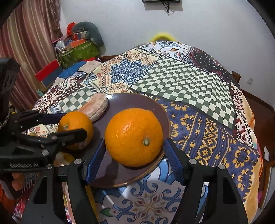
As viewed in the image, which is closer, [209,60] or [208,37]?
[209,60]

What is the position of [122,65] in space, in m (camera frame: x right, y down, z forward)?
(-0.040, -0.164, 0.336)

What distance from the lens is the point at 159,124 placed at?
0.388ft

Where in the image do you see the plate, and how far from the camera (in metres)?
(137, 101), 0.210 metres

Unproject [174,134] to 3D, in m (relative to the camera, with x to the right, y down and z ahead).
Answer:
(0.063, 0.032, 0.155)

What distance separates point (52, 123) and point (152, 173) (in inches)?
6.83

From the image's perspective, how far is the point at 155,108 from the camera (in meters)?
0.19

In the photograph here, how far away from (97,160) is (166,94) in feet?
0.63

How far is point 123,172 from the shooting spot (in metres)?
0.12

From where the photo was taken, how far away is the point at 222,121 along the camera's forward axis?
161 millimetres

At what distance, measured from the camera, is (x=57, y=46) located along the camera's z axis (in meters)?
1.12

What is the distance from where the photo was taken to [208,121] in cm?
16.5

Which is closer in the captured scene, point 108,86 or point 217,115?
point 217,115

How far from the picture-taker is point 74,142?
0.11 meters

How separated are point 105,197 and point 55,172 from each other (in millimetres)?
80

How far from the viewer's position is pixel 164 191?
99mm

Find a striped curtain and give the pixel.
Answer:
(26, 52)

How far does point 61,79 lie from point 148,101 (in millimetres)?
886

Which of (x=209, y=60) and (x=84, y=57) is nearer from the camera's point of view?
(x=209, y=60)
